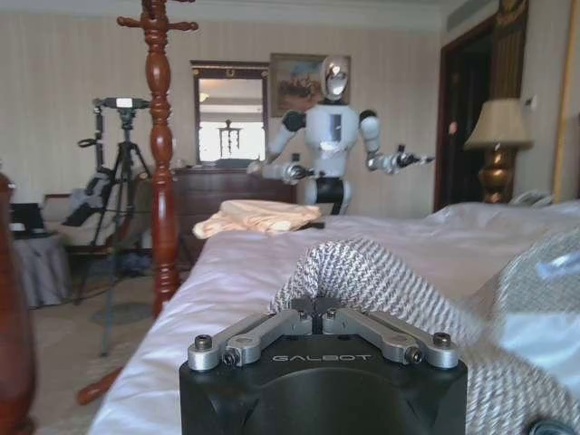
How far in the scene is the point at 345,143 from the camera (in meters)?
1.878

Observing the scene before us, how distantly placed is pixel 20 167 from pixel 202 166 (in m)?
1.725

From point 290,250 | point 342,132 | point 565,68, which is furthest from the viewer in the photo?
point 565,68

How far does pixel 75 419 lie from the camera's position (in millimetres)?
1234

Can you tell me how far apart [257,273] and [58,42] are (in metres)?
3.679

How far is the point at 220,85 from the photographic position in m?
3.403

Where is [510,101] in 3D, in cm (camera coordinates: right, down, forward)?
(148.4, -82.2, 240.8)

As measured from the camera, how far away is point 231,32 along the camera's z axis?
3402mm

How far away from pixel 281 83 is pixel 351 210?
1474 millimetres

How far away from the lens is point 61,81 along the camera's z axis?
128.85 inches

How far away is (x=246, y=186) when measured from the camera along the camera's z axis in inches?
125.96

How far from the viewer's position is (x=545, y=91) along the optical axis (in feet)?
7.852

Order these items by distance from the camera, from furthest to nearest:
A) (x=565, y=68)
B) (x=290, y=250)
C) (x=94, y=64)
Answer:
(x=94, y=64)
(x=565, y=68)
(x=290, y=250)

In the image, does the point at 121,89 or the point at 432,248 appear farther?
the point at 121,89

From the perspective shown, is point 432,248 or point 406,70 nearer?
point 432,248

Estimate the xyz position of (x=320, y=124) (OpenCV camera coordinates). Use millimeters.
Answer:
(146, -508, 1845)

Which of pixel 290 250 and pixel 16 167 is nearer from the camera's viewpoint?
pixel 290 250

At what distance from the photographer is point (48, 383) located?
56.61 inches

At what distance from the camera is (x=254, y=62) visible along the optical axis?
11.161ft

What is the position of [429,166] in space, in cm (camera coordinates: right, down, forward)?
(147.9, -61.1, 385.1)

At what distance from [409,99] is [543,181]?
1.701m

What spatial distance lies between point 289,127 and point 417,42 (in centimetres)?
255.0

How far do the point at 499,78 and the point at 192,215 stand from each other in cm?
275.9
